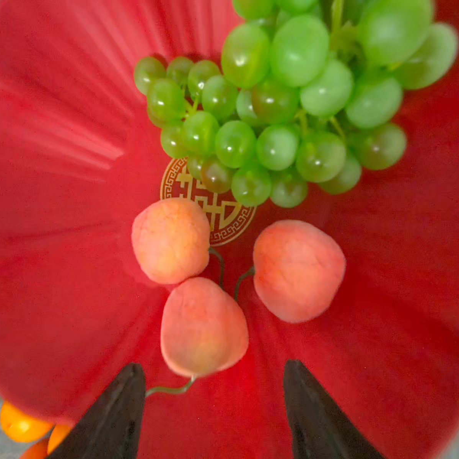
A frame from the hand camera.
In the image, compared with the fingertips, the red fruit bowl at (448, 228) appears higher.
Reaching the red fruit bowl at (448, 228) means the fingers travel 4 inches right, 2 inches up and 1 inch forward.
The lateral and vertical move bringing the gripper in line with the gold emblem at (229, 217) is 0 inches right and 1 inch up.
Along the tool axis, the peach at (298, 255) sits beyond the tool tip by 1 inch.
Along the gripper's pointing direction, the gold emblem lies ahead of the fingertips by 3 inches.
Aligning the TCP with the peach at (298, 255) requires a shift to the right.
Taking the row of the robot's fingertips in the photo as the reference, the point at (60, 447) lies below it.
